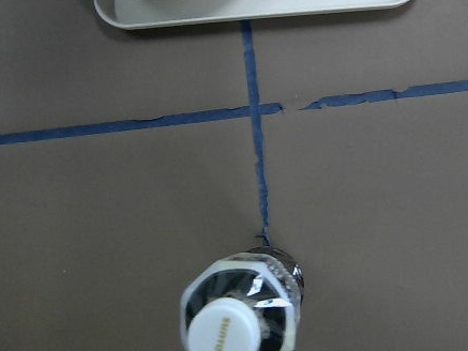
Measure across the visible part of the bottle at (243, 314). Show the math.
Real size ≈ 6.2 cm
Opposite edges: (180, 309), (299, 320)
Size in pixels = √((299 - 180)² + (320 - 309)²) = 120 px
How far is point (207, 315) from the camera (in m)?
0.218
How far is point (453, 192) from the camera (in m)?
0.423
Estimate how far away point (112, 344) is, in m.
0.424
